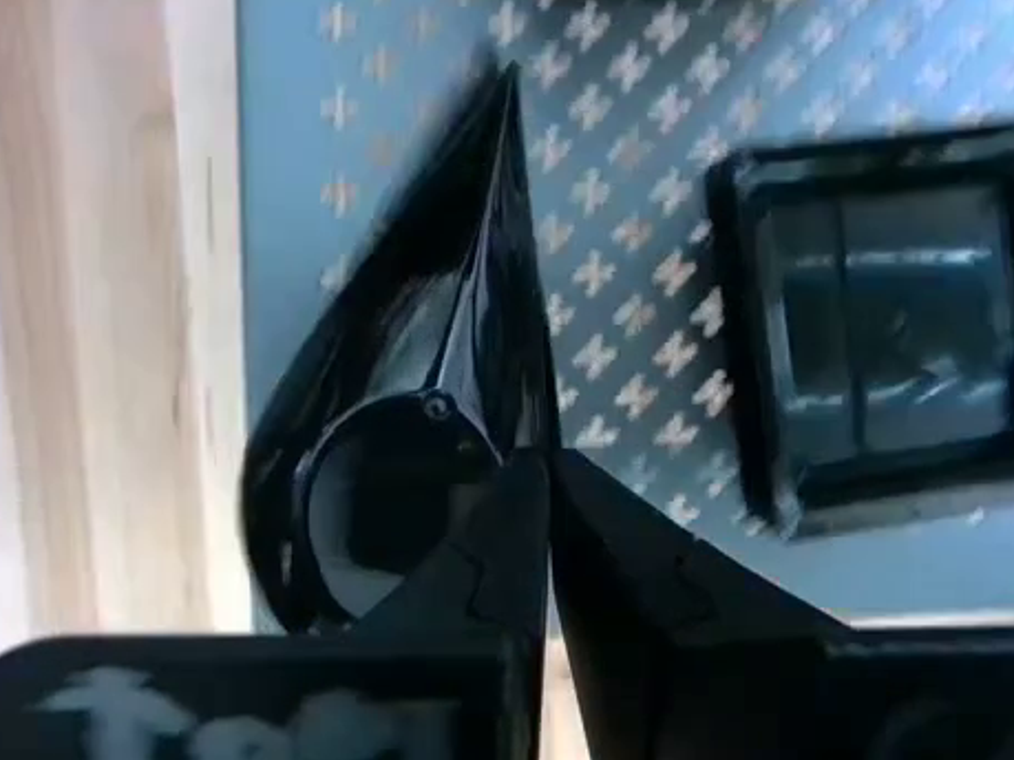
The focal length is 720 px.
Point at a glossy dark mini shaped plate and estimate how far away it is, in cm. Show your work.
Pixel: (922, 332)
Endpoints: (898, 138), (942, 514)
Size in the image = sqrt((942 - 898)**2 + (514 - 138)**2) = 379 px
Actual size ~ 6.6 cm
Depth = focal length * actual size / size in the image = 720 * 6.6 / 379 = 12.5 cm
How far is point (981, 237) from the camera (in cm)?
12.7
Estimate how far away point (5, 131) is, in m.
0.277
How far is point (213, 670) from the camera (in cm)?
3.4
